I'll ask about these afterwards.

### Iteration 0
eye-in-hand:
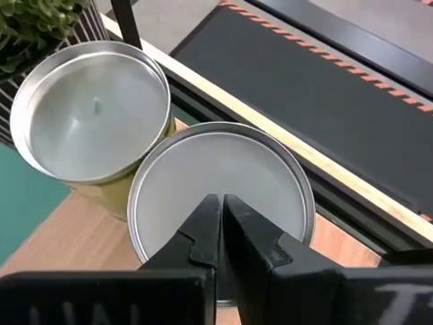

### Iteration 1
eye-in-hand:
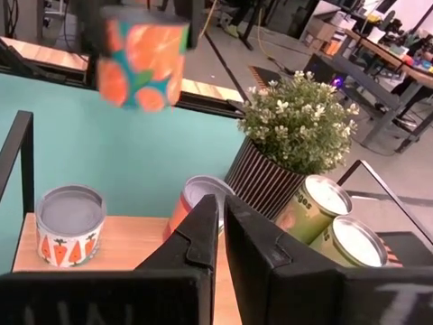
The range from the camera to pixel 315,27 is 502.2 centimetres.
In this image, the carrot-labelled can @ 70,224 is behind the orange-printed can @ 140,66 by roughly 7.6 centimetres.
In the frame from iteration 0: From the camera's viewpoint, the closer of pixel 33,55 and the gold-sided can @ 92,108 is the gold-sided can @ 92,108.
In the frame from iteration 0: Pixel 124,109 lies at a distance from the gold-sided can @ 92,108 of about 1.3 centimetres.
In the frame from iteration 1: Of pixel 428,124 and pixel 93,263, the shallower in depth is pixel 93,263.
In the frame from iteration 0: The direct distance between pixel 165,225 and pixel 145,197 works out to 1.3 centimetres.
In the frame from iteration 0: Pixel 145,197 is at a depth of 11.0 centimetres.
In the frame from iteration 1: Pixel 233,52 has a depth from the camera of 387.4 centimetres.
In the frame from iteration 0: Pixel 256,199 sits 11.0 centimetres from the camera.
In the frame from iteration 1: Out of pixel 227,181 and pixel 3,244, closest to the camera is pixel 3,244.
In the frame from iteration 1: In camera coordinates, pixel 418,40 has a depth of 325.2 centimetres.
